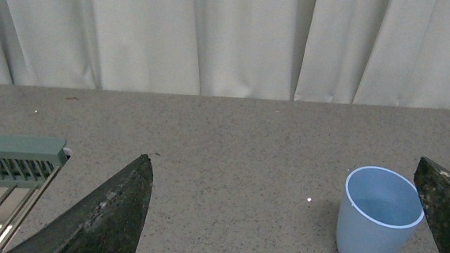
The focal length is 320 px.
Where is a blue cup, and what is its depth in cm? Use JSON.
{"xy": [381, 213], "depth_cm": 37.6}
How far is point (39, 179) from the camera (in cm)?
47.4
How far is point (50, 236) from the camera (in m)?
0.065
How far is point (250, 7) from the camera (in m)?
0.554
